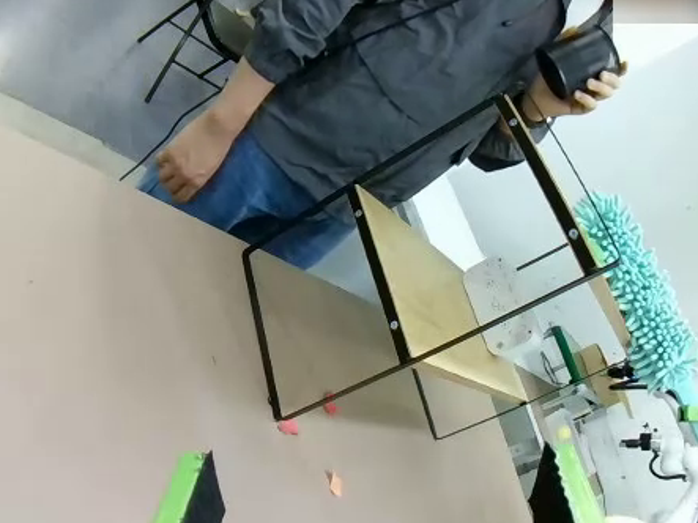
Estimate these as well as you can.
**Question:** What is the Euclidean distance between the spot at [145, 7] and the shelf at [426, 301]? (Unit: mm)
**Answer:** 2243 mm

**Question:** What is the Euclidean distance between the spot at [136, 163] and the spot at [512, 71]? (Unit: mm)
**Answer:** 1336 mm

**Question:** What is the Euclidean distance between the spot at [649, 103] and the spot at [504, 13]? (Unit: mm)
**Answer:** 2043 mm

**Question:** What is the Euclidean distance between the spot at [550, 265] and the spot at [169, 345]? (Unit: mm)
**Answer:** 2928 mm

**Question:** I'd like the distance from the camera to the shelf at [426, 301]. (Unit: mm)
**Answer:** 594 mm

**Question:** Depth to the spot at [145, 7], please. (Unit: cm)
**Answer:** 224.2 cm

